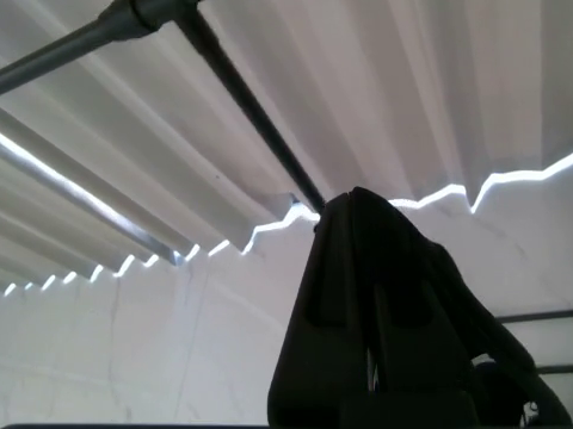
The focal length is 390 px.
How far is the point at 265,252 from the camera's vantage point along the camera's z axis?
1631 mm

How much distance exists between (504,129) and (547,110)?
0.14 metres

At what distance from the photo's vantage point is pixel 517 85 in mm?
1086

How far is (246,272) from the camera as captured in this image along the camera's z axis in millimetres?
1625

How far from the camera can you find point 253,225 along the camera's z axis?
1728 millimetres

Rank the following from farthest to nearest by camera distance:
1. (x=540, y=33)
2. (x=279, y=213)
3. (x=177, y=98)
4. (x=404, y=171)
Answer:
(x=279, y=213) → (x=404, y=171) → (x=177, y=98) → (x=540, y=33)

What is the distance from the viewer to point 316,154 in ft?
4.32

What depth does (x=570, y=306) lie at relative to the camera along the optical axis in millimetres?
1002

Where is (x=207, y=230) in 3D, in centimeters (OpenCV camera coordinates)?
(-33.8, 7.2, 172.5)

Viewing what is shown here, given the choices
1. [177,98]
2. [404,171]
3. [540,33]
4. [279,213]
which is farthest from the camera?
[279,213]

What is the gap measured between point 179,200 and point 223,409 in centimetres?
78.0

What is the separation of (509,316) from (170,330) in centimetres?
128.3

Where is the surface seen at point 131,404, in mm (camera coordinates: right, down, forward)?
(-589, 735, 1528)

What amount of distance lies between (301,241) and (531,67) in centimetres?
98.4

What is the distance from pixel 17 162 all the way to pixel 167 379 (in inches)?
37.16

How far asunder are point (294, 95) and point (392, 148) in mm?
428

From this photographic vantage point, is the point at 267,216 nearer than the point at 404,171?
No

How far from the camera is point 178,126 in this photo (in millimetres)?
1329

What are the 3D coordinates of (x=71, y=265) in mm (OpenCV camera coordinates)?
(-1074, 257, 2030)

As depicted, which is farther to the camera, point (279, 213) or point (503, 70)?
point (279, 213)

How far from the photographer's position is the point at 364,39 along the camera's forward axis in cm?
102.2

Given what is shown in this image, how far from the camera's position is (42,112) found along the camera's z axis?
122.3 centimetres

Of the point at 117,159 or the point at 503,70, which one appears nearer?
the point at 503,70
